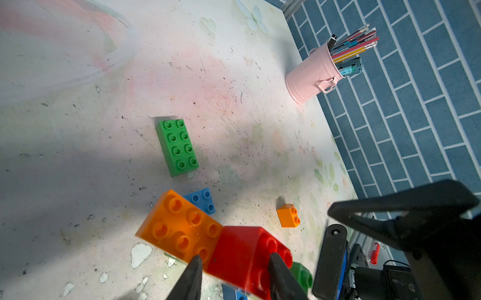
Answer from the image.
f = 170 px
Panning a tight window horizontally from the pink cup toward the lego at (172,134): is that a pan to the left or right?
left
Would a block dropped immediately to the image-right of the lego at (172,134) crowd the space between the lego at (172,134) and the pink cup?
yes
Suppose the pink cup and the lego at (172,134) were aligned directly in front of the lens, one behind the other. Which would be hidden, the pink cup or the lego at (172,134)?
the pink cup
